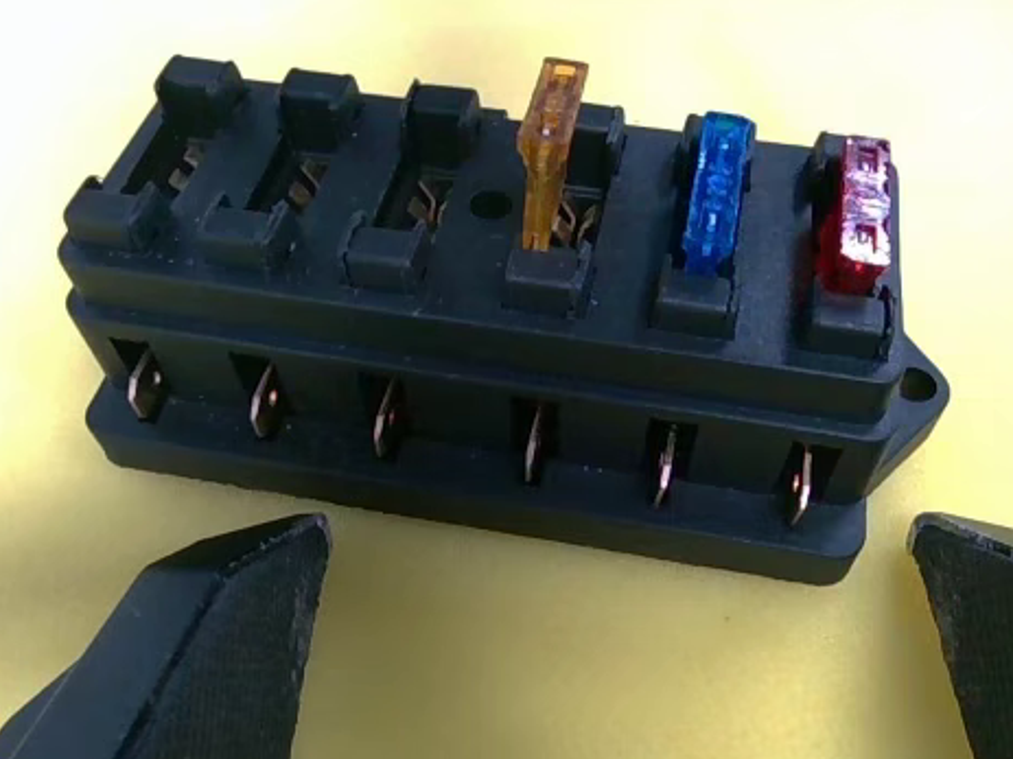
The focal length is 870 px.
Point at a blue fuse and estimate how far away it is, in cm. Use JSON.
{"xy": [727, 136], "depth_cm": 9.0}
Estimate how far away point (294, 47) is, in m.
0.162
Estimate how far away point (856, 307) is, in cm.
8.6
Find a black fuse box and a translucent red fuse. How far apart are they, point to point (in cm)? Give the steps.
Black fuse box: pixel (313, 311), depth ≈ 9.1 cm
Translucent red fuse: pixel (854, 241), depth ≈ 8.7 cm
Gap in the image plane ≈ 5.6 cm
Depth gap = 9.1 - 8.7 = 0.4 cm
Distance = √(gap in the image plane² + depth gap²) = √(5.6² + 0.4²) = 5.6 cm
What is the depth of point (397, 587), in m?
0.104
